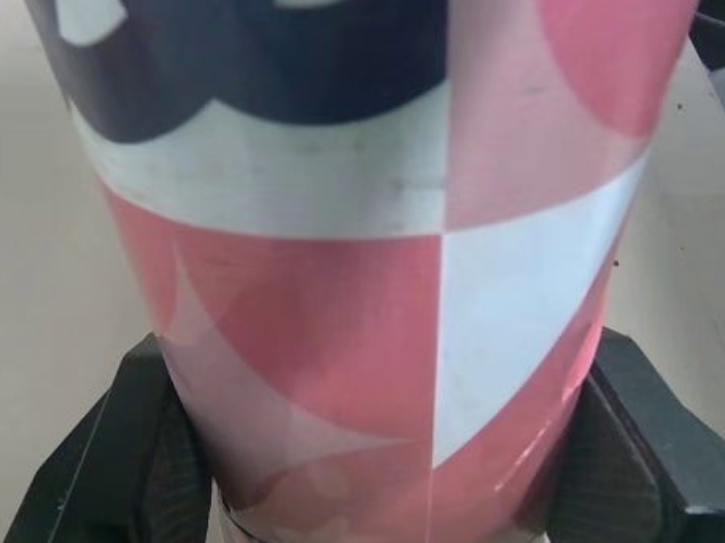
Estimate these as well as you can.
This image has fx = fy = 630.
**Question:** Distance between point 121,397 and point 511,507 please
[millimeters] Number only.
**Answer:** 44

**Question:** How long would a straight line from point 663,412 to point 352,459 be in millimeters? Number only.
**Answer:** 32

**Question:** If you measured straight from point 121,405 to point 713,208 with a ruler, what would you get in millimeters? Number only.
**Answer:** 165

